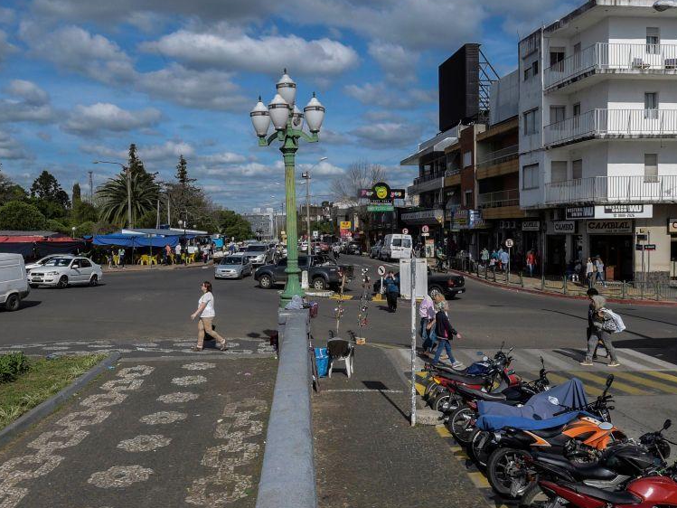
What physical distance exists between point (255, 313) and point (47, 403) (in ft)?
45.6

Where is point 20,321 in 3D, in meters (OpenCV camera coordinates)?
(-10.33, 2.19, 20.74)

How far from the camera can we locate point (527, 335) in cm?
1825

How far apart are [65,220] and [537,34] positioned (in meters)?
58.0

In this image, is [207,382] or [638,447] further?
[207,382]

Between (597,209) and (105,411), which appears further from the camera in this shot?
(597,209)

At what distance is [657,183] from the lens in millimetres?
32165

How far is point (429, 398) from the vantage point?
31.5 ft

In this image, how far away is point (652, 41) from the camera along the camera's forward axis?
33.0 metres

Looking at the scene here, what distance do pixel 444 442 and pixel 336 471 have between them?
1801mm

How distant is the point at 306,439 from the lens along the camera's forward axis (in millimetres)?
5959

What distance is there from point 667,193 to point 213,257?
43094 millimetres

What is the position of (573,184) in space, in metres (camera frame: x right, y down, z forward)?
(12.47, -3.67, 34.42)

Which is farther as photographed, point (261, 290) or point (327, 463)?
point (261, 290)

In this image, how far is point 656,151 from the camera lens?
32792 millimetres

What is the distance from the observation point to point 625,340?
57.9 feet

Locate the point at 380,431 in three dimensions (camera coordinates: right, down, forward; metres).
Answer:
(0.54, 2.31, 8.41)

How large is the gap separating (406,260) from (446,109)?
5490cm

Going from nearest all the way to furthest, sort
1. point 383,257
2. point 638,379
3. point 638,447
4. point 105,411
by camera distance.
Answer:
point 638,447
point 105,411
point 638,379
point 383,257

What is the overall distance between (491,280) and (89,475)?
32.5 m

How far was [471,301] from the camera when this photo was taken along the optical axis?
27442mm

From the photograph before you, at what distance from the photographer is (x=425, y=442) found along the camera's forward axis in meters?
8.06

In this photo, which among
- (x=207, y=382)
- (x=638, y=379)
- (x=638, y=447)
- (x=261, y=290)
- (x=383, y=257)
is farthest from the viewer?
(x=383, y=257)
